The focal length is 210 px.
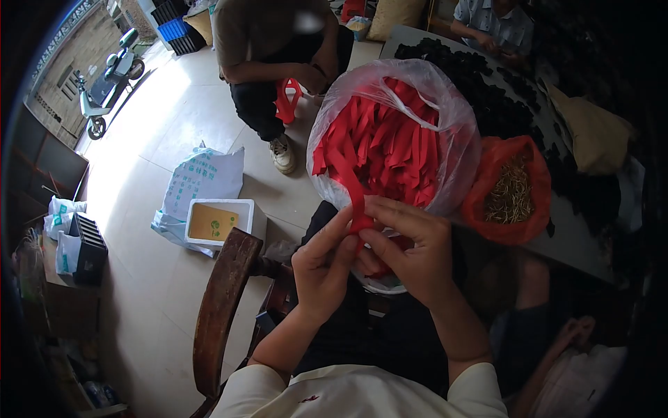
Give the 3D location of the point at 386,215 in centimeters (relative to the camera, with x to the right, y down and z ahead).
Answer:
(4.7, 0.6, 18.7)

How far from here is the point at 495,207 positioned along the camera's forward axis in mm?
329

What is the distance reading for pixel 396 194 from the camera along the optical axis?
0.348 meters

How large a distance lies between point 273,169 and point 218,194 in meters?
0.312

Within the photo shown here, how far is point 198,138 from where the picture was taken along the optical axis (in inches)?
46.75

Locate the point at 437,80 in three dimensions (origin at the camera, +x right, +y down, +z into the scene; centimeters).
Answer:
(16.9, -21.0, 27.1)

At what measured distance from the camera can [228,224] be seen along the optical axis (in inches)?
33.79

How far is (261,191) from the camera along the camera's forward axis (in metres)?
1.034

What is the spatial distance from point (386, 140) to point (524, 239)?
1.060ft

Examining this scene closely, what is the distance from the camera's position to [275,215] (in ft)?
3.299

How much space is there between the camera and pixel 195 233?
28.70 inches

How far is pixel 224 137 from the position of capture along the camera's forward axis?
1158 mm

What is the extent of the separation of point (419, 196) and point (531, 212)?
27.4 cm

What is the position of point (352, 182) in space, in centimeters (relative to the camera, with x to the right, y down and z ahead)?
(1.7, -2.4, 19.0)

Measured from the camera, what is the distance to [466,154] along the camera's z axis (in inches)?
11.96

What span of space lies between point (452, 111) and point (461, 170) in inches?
4.54

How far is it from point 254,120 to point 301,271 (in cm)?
72.1

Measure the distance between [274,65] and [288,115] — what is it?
525 mm
